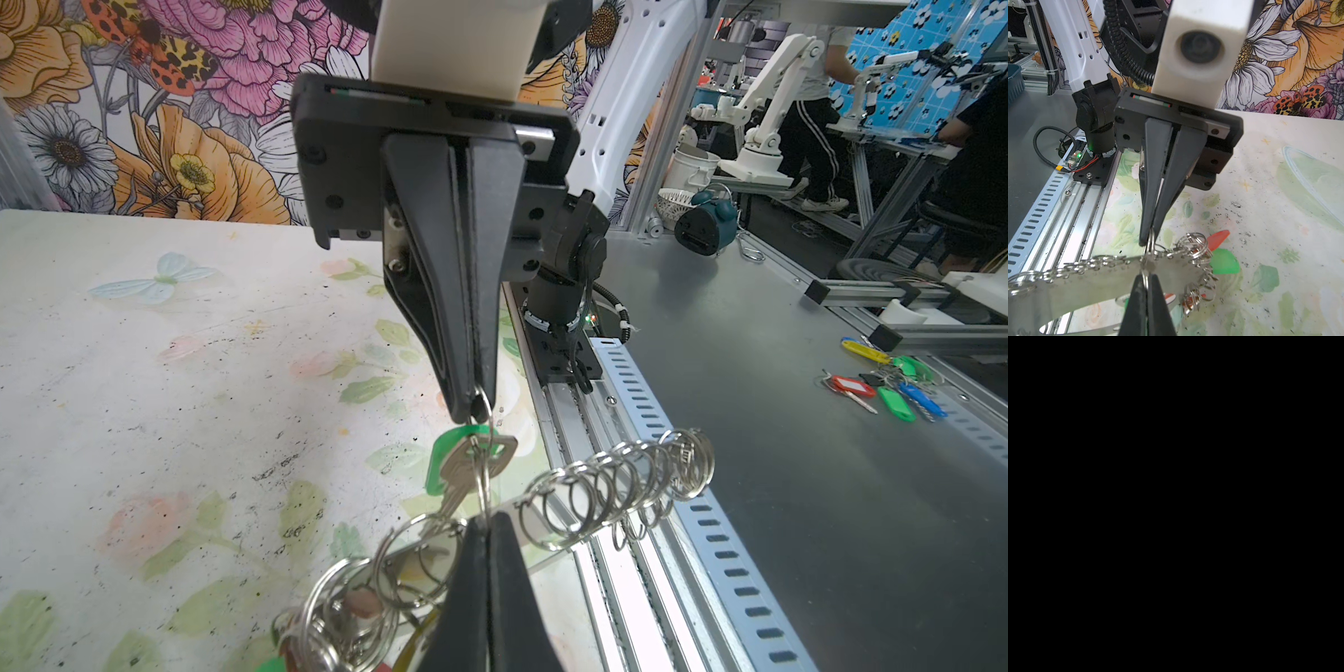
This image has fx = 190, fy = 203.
Length of the straight line joining the red tag seen at (1220, 235) and the spot at (1216, 270)? I need it in inches. Reply in plain English. Roughly 2.1 inches in a straight line.
Length of the straight line joining the spot at (1032, 119) and the spot at (1313, 323)? I need it in inches. Reply in plain English. Roughly 27.2 inches in a straight line.
Length of the straight line joining the spot at (1316, 26) and the spot at (1244, 75)? I need it in inches. Reply in plain English. Roughly 7.2 inches in a straight line.
Length of the straight line joining the spot at (1222, 315) and the spot at (1257, 274)? I need it in inches. Reply in plain English. Roughly 3.2 inches in a straight line.
How far from the camera would you say the red tag seen at (1220, 235) is? I need it in inches. Reply in plain English. The camera is 12.6 inches from the red tag seen at (1220, 235).
Tell me the distance from the camera to the spot at (1222, 315). I need it in inches. Reply in plain English. About 9.8 inches from the camera.
